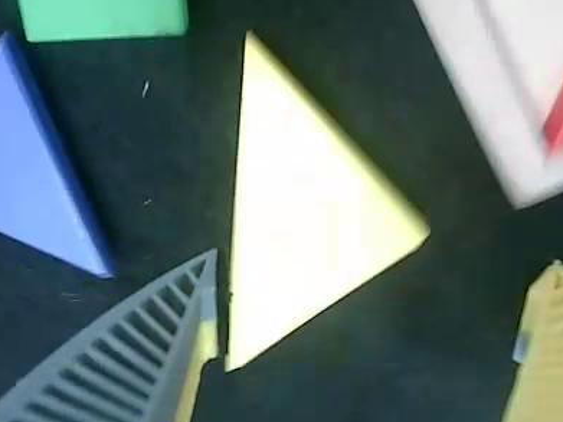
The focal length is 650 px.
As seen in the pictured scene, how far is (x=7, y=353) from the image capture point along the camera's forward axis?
190mm

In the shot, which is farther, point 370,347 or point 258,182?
point 370,347

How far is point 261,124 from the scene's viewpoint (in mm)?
155

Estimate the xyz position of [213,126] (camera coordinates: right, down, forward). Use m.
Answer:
(-0.017, -0.021, 0.159)

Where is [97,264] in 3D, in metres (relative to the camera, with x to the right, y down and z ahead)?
(-0.047, 0.014, 0.167)

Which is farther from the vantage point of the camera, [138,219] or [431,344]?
[431,344]

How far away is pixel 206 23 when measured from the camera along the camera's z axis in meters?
0.146

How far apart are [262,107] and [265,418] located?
0.338 feet

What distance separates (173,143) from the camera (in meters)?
0.160

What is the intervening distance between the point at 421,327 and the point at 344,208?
4.8cm

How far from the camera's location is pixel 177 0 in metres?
0.136

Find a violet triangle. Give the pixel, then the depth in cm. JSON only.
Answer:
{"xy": [17, 172], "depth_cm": 15.3}

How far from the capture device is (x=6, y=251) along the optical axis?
0.173 m

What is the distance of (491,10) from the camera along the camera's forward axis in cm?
14.7

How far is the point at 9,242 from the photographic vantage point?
6.77 inches

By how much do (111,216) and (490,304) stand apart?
0.352ft

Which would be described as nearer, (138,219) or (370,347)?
(138,219)
